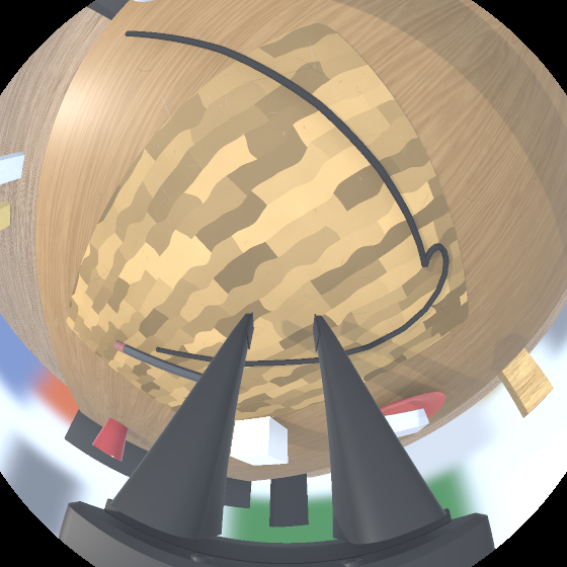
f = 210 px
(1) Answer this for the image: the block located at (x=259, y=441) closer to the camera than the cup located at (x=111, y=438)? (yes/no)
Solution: Yes
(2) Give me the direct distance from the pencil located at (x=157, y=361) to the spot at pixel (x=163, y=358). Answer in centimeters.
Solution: My estimate is 0.7 centimeters.
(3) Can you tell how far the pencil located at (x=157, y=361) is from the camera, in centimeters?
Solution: It's 16.0 centimeters away.
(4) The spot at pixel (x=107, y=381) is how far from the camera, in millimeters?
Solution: It's roughly 211 millimeters from the lens.
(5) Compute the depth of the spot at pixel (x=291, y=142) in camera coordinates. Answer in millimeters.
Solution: I'd estimate 87 millimeters.
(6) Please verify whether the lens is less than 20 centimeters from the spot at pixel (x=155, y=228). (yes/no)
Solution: Yes
